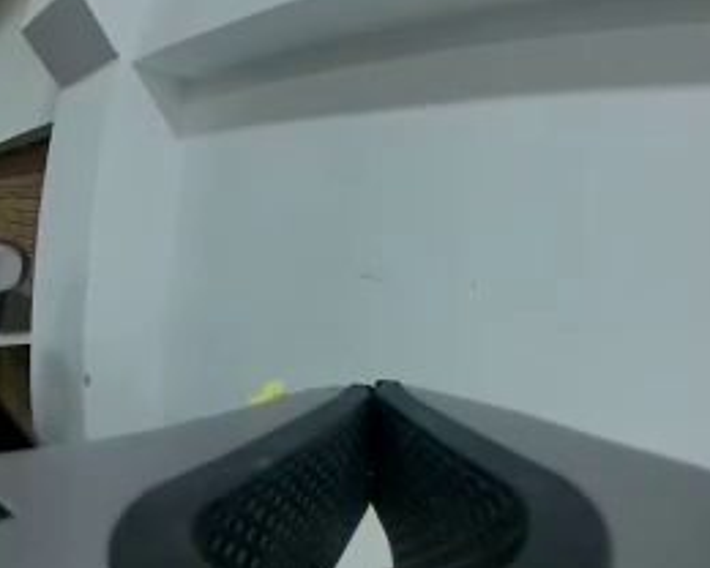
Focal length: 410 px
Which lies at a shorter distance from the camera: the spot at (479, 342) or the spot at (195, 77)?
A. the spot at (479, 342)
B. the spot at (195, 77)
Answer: A
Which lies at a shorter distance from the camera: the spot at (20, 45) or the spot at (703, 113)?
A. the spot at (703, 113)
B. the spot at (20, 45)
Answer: A
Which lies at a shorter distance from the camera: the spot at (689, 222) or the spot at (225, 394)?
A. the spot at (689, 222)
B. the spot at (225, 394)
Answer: A
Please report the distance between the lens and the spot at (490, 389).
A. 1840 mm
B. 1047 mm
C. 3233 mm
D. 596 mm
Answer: D
